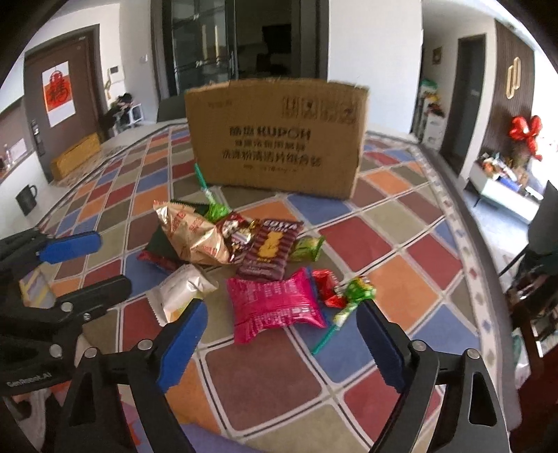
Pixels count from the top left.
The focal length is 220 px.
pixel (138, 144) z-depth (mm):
570
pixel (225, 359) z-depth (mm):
139
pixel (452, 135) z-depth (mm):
2215
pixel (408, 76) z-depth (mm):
884
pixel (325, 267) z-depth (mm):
204
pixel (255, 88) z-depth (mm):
193
